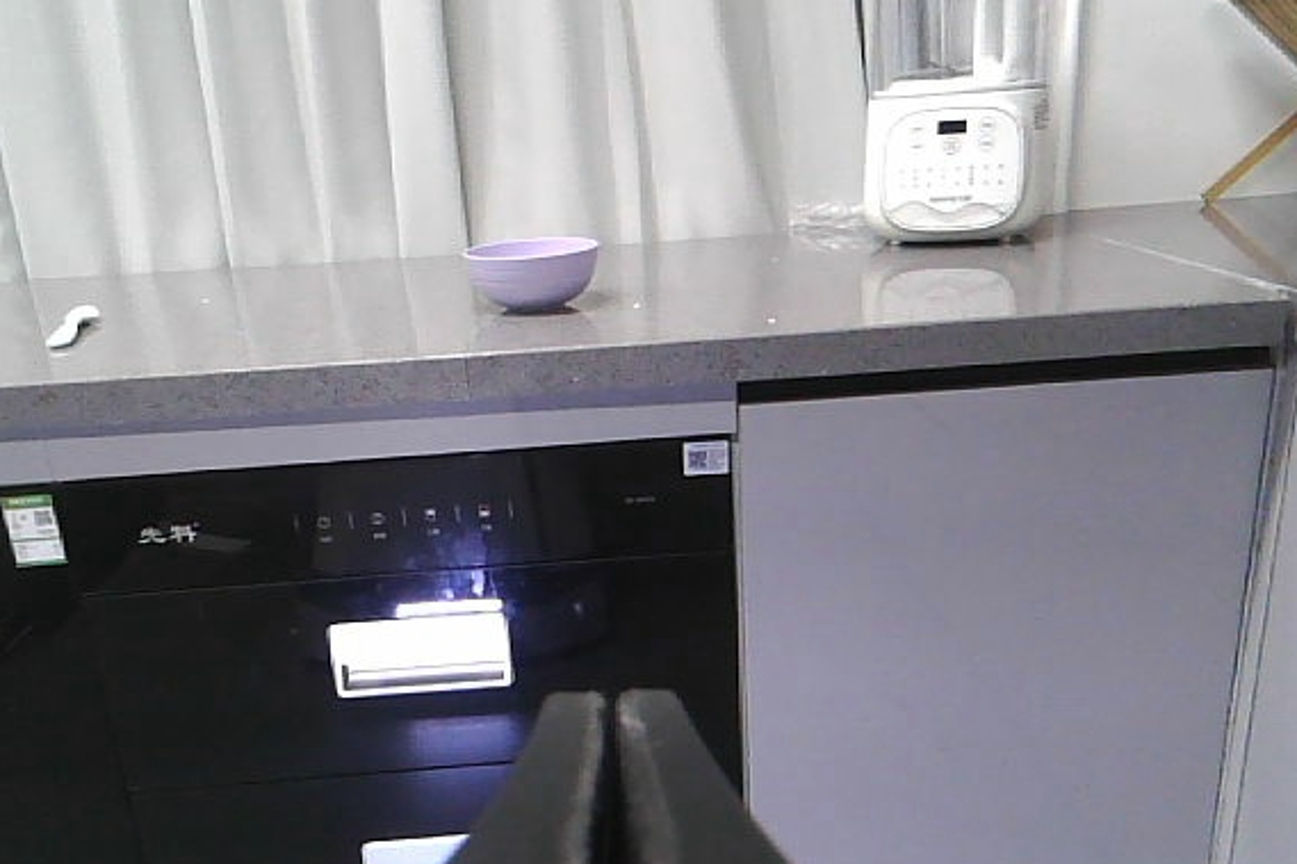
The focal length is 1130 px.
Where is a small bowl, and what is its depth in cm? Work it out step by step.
Location: (541, 272)
Opposite edges: (470, 274), (591, 274)
Span in the image = 591 - 470 = 121 px
True span ≈ 11.4 cm
Distance = focal length · true span / span in the image = 1130 · 11.4 / 121 = 106.5 cm
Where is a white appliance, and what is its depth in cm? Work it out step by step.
Location: (958, 158)
Opposite edges: (869, 111), (1047, 111)
Span in the image = 1047 - 869 = 178 px
True span ≈ 18.8 cm
Distance = focal length · true span / span in the image = 1130 · 18.8 / 178 = 119.3 cm
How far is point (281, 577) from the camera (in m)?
1.015
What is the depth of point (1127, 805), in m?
1.118
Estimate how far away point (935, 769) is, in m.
1.101
